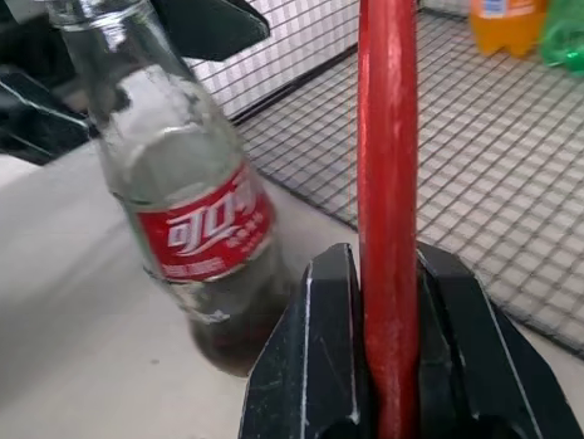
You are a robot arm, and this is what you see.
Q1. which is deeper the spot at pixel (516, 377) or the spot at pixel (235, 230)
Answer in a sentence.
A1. Between the spot at pixel (235, 230) and the spot at pixel (516, 377), the one that lies farther from the camera is the spot at pixel (235, 230).

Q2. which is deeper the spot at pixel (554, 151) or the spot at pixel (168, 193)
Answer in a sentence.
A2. Between the spot at pixel (168, 193) and the spot at pixel (554, 151), the one that lies farther from the camera is the spot at pixel (554, 151).

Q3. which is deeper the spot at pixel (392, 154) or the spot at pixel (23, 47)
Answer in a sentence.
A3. Between the spot at pixel (23, 47) and the spot at pixel (392, 154), the one that lies farther from the camera is the spot at pixel (23, 47).

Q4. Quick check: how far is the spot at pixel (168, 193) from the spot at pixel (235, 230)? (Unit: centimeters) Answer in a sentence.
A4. The distance of the spot at pixel (168, 193) from the spot at pixel (235, 230) is about 2.9 centimetres.

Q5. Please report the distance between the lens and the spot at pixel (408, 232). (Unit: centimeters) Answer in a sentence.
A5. The distance from the camera to the spot at pixel (408, 232) is 6.0 centimetres.

